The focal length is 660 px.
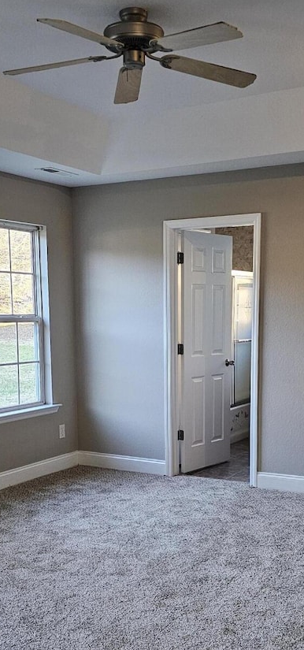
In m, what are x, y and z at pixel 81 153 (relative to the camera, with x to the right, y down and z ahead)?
(-0.51, -1.23, 5.03)

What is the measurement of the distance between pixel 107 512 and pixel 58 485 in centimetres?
84

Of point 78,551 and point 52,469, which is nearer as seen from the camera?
point 78,551

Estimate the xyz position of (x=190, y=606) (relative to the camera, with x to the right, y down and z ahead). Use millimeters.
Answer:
(177, 1307, 2957)

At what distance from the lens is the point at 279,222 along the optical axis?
4.91 m

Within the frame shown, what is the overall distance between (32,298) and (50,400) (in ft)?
2.86

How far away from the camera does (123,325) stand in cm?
565

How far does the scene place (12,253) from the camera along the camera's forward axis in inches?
212

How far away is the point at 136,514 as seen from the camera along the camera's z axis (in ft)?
14.4

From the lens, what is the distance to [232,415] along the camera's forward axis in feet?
21.6

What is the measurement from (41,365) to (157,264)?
1293 mm

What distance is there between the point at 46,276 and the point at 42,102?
4.93ft

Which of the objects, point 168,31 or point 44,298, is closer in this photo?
point 168,31

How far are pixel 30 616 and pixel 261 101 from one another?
3.42m

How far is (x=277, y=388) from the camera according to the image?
4917 millimetres

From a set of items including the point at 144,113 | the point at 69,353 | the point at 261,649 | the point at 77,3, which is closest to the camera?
the point at 261,649

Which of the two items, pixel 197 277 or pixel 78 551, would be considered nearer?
pixel 78 551

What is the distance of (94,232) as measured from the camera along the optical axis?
576 cm

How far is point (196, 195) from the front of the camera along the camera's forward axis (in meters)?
5.28

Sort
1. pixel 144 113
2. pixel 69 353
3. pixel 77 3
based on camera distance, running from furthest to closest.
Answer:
pixel 69 353, pixel 144 113, pixel 77 3

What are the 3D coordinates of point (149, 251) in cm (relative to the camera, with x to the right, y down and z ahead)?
(-2, -58, 549)

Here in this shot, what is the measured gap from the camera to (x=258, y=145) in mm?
4562

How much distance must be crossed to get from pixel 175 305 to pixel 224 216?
2.60 feet
